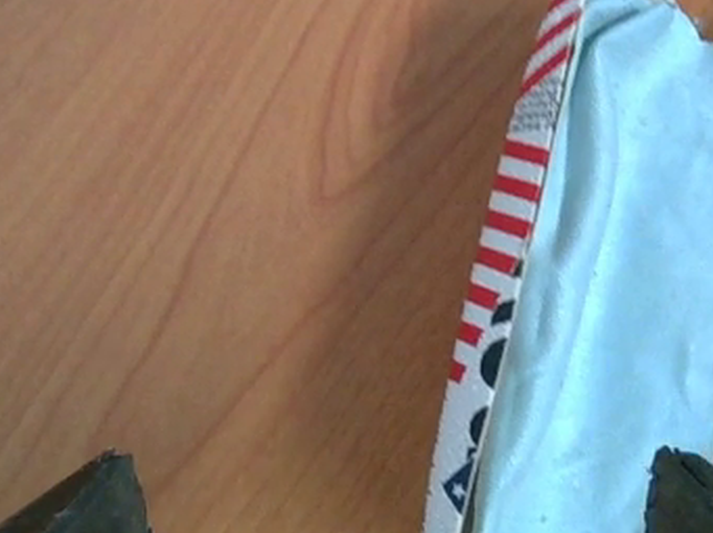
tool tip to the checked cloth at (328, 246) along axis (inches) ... not in frame
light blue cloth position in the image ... (615, 312)
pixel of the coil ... no coil in view
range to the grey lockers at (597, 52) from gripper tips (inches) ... no grey lockers visible
